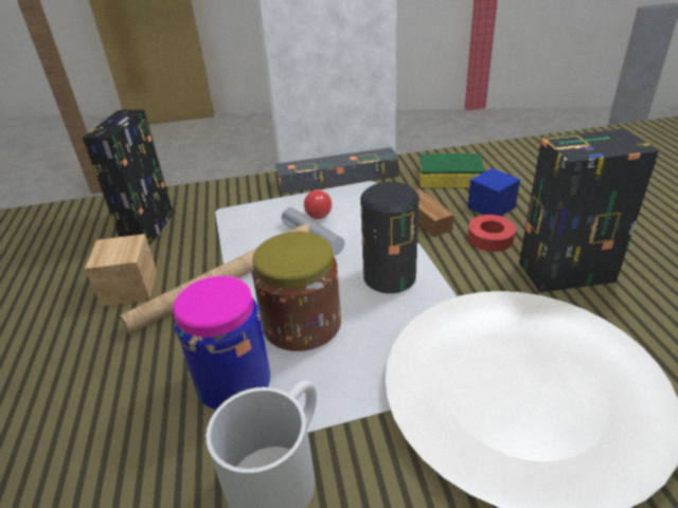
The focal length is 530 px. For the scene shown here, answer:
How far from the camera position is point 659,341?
552 millimetres

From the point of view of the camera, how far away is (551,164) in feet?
1.824

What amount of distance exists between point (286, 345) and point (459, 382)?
18.1 centimetres

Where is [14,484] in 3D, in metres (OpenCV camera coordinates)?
(-0.285, 0.202, 0.462)

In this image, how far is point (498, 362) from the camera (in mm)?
536

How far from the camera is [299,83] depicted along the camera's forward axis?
2018 mm

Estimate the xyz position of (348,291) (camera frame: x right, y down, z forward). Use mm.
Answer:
(11, 46, 645)

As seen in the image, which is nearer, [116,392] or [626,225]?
[116,392]

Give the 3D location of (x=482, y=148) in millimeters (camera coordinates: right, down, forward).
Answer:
(257, -189, 944)

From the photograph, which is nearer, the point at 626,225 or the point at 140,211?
the point at 626,225

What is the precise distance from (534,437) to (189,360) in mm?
315

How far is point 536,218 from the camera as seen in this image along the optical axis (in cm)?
60.6

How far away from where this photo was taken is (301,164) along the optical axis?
0.857 meters

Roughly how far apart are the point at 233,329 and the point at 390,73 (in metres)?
1.808

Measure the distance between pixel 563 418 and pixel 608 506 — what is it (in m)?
0.089

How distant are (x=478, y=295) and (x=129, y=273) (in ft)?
1.346

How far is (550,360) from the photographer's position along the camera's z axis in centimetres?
53.4

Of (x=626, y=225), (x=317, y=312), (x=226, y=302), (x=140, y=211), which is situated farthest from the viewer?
(x=140, y=211)

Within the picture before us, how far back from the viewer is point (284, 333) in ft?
1.800

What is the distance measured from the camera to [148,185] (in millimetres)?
741

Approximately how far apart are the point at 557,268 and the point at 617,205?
0.092 m

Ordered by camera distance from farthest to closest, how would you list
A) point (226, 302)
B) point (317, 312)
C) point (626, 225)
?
point (626, 225) → point (317, 312) → point (226, 302)
